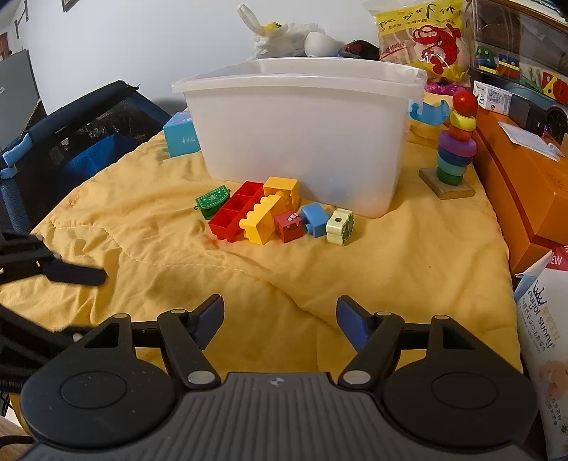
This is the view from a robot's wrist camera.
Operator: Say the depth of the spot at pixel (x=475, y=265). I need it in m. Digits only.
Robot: 0.187
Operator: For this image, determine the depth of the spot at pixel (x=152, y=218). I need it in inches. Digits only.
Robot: 11.2
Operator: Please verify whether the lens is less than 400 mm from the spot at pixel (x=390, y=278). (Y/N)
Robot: Y
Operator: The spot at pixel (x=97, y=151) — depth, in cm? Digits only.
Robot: 60.2
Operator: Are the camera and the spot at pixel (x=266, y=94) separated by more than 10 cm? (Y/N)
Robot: Y
